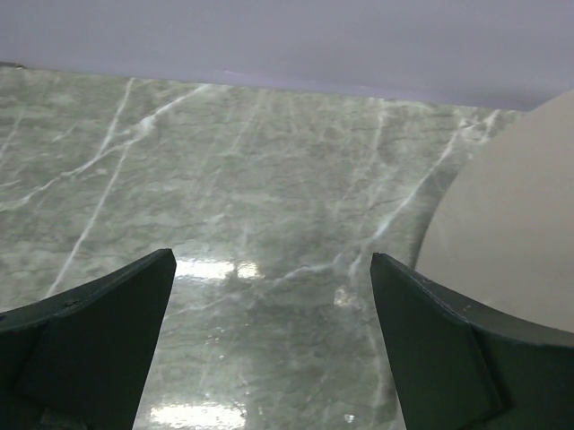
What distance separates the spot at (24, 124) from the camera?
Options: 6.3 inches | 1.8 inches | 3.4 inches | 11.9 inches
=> 11.9 inches
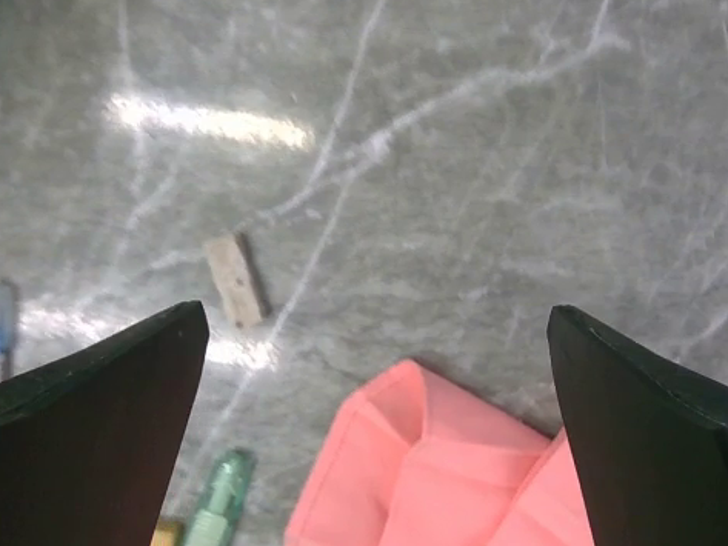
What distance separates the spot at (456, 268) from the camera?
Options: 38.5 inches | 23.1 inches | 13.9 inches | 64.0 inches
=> 13.9 inches
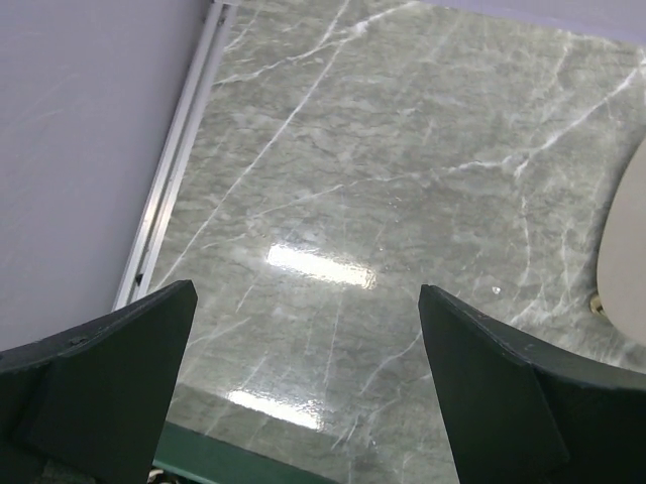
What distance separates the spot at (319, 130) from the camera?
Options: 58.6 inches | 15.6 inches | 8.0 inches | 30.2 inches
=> 15.6 inches
